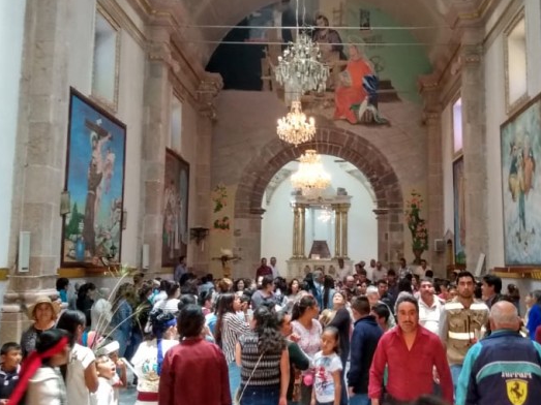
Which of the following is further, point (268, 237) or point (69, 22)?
point (268, 237)

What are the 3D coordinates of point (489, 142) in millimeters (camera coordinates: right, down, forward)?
(4508, -1242, 13413)

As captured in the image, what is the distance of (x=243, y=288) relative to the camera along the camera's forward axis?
12315 mm

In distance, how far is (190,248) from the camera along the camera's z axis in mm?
19212

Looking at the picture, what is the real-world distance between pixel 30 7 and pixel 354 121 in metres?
12.9

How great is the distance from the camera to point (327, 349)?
579 centimetres

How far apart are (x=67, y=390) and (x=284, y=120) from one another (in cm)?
1221

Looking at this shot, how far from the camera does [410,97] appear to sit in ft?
67.7

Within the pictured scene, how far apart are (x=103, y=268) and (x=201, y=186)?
29.0 ft

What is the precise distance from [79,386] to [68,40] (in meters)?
6.53

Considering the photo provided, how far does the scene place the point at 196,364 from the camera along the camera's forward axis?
449 cm

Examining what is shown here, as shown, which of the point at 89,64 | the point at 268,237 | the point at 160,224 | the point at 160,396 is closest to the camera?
the point at 160,396

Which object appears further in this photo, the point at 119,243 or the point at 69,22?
the point at 119,243

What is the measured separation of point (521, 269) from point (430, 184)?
30.0 feet

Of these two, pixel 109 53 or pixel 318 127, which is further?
pixel 318 127

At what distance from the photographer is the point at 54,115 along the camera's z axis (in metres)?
9.27

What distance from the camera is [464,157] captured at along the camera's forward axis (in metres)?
14.1

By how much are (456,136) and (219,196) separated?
7.68 m

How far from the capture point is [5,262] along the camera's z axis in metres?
8.80

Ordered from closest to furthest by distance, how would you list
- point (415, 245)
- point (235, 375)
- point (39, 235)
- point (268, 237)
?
point (235, 375), point (39, 235), point (415, 245), point (268, 237)

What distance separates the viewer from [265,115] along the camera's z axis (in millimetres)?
21082

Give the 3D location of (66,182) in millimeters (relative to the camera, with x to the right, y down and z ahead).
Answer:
(-2945, -301, 9994)

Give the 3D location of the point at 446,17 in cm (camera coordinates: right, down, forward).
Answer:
(411, -435, 1522)
